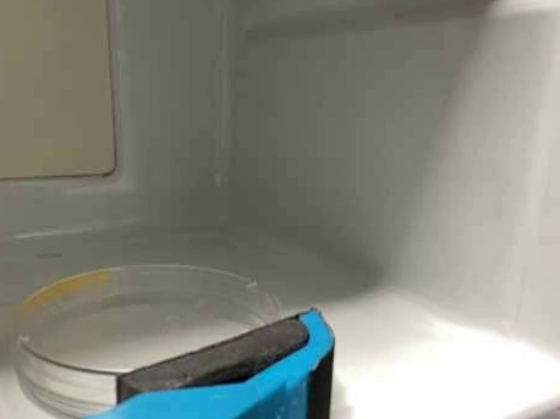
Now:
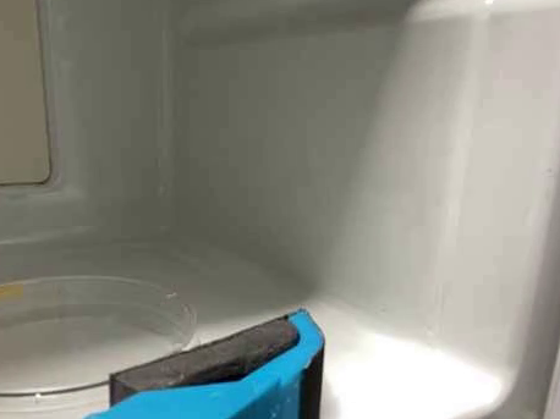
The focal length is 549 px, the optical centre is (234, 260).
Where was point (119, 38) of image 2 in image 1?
[181, 32]
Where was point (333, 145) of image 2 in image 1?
[404, 138]
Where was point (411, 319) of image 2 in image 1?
[485, 310]
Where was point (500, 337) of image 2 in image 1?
out of view
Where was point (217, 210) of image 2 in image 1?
[276, 201]
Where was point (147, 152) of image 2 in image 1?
[205, 143]
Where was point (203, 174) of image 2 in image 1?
[262, 165]
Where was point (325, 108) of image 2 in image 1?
[397, 100]
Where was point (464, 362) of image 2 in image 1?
[541, 352]
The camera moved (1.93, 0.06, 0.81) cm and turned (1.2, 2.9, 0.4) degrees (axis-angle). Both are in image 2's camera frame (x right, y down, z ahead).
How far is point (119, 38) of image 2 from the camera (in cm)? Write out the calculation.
Match in image 1: (181, 32)
Lens distortion: small
With the camera's turn undone = (181, 32) rotated by (-1.2, -2.9, -0.4) degrees = (152, 44)
Shift in x = 152 - 119 = 33 px
Pixels from centre = 152 - 234 = -82 px
Depth = (focal length * move right - pixels from centre * move ahead) / shift = (549 * 1.93 - (-82) * 0.81) / 33 = (1059.57 - (-66.42)) / 33 = 1125.99 / 33 = 34.1 cm
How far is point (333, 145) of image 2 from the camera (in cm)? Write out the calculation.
Match in image 1: (404, 138)
Lens distortion: small
With the camera's turn undone = (404, 138) rotated by (-1.2, -2.9, -0.4) degrees = (373, 151)
Shift in x = 373 - 333 = 40 px
Pixels from centre = 373 - 234 = 139 px
Depth = (focal length * move right - pixels from centre * move ahead) / shift = (549 * 1.93 - 139 * 0.81) / 40 = (1059.57 - 112.59) / 40 = 946.98 / 40 = 23.7 cm
